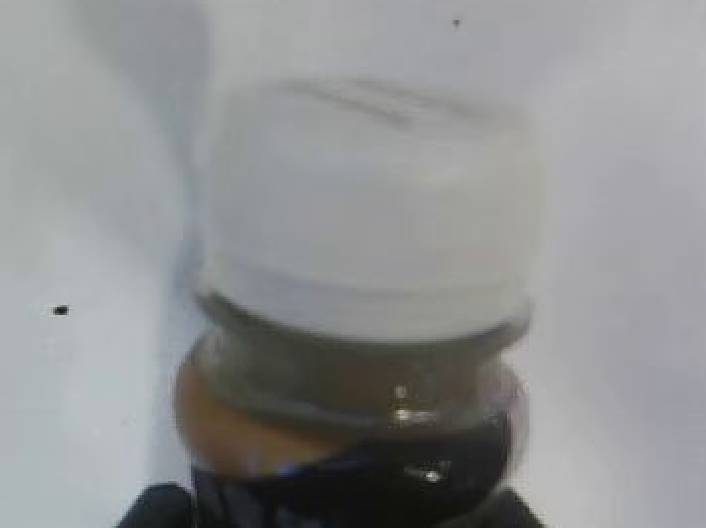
Prompt: Would you say the spot at pixel [320, 505] is behind the spot at pixel [64, 501], depth-wise, from the camera's view?
Response: no

Prompt: the camera and the spot at pixel [561, 373] more than 10 centimeters apart?
Response: yes

Prompt: What's the depth to the spot at pixel [56, 251]? Use centimeters.
Response: 16 centimeters

Prompt: What is the distance between the camera and the spot at pixel [146, 398]? Use centimeters.
Response: 17 centimeters

Prompt: What's the depth of the spot at pixel [26, 410] in this frame? Use centimeters.
Response: 17 centimeters

